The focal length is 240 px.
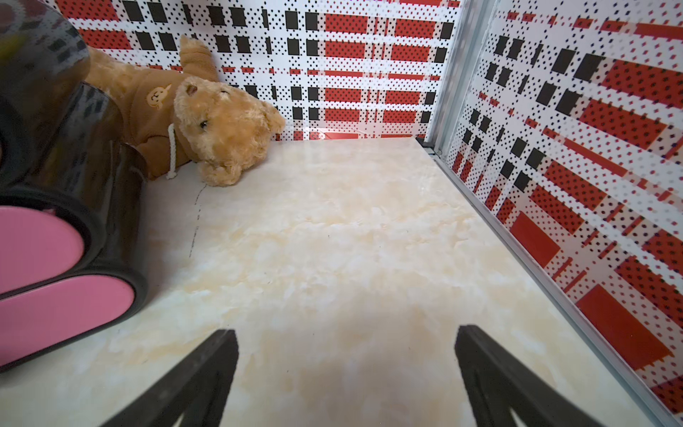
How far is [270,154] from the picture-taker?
42.7 centimetres

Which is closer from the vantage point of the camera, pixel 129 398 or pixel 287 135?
pixel 129 398

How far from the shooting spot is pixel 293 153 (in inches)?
17.09

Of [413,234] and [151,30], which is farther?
[151,30]

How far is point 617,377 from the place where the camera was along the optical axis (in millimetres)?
192

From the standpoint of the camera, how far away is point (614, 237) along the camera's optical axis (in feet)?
0.77

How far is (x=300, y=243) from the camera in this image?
10.61 inches

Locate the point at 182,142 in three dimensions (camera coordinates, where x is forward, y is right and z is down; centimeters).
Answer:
(34.1, -22.9, -9.0)

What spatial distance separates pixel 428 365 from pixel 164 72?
47.0 centimetres

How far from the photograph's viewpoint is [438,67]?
1.451 ft

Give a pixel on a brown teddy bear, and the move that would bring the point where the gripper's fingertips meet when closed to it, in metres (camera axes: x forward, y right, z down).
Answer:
(207,126), offset (0.214, -0.176, -0.152)

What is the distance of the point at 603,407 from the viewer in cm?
17.6

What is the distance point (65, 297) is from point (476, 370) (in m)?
0.24

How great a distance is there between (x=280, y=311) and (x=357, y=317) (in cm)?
6.8

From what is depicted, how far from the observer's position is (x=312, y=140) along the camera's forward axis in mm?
481

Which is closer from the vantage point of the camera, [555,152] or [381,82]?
[555,152]

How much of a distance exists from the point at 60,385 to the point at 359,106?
0.48 meters

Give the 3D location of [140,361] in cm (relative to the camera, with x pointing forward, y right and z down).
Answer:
(17.7, -15.0, 10.5)
